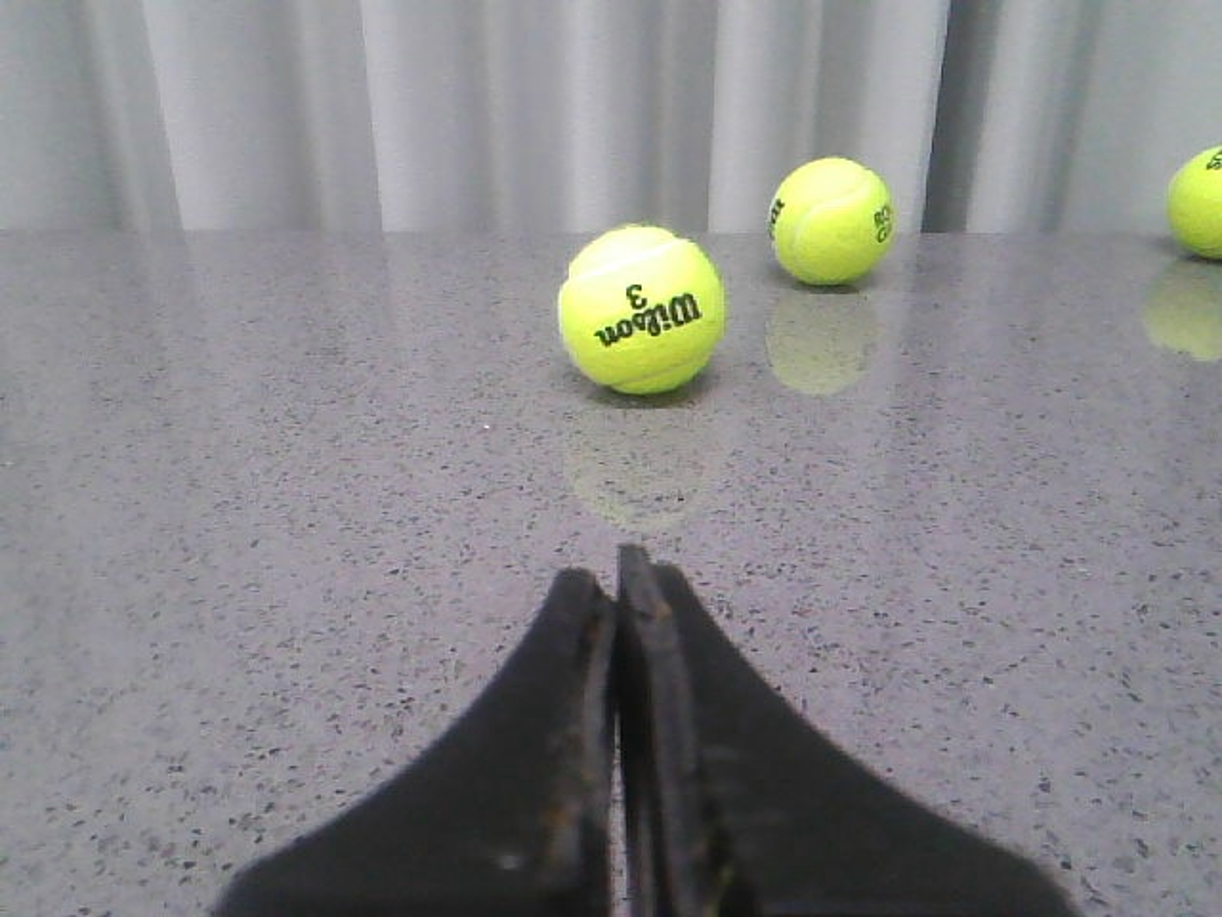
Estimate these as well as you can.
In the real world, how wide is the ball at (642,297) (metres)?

Probably around 0.066 metres.

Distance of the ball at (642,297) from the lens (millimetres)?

The camera is 357 millimetres from the ball at (642,297).

